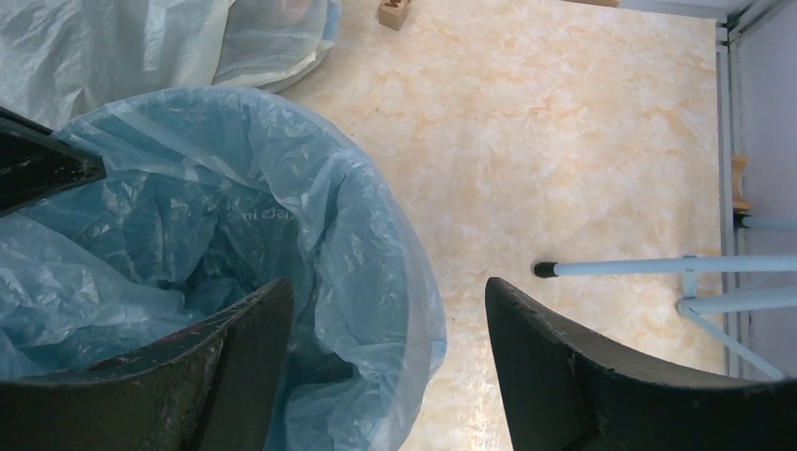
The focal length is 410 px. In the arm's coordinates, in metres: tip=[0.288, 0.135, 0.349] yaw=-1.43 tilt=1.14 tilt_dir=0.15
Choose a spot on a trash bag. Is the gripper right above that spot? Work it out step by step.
Trash bag: at (308, 227)
Where the gripper would land: (391, 300)
Error right in the image ≈ -0.050 m
Error up in the image ≈ 0.044 m
Image right, in the arm's axes = (cos(yaw), sin(yaw)) = (cos(-1.43), sin(-1.43)) = (0.140, -0.990)
Image up, in the arm's axes = (-sin(yaw), cos(yaw)) = (0.990, 0.140)
Move = error right × image right + error up × image up = -0.050 × (0.140, -0.990) + 0.044 × (0.990, 0.140) = (0.037, 0.056) m
Target = tip + move = (0.288, 0.135) + (0.037, 0.056) = (0.325, 0.191) m
Distance to move = √(0.037² + 0.056²) = 0.067 m
Lined up (within 0.02 m)? 0.067 ≥ 0.02, so no
